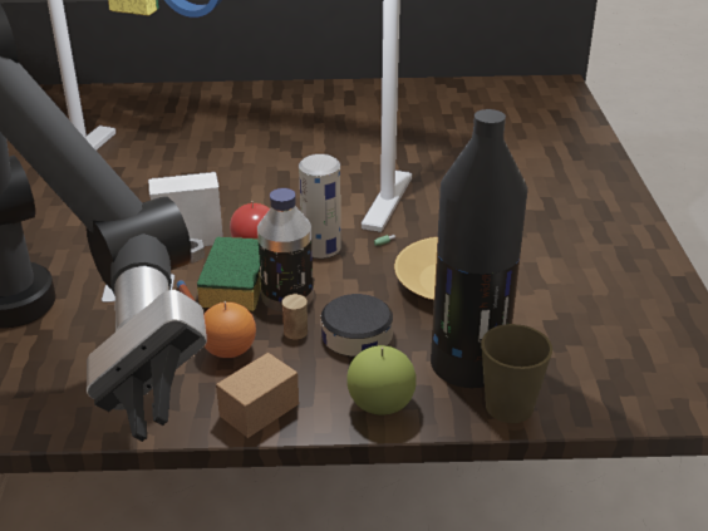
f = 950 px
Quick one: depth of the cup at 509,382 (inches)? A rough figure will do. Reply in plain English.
The z-distance from the camera to the cup at 509,382 is 38 inches.
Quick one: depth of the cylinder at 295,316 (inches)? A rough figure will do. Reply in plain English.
The z-distance from the camera to the cylinder at 295,316 is 44 inches.
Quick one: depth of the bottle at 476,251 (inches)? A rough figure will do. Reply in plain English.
The z-distance from the camera to the bottle at 476,251 is 38 inches.
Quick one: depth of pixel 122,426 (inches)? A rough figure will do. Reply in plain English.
The z-distance from the camera to pixel 122,426 is 40 inches.
